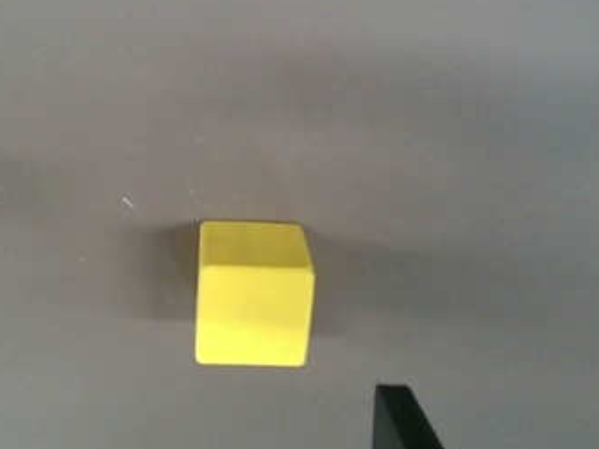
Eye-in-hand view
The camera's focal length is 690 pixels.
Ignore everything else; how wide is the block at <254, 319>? approximately 5.1 centimetres
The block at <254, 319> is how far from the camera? approximately 30.0 centimetres
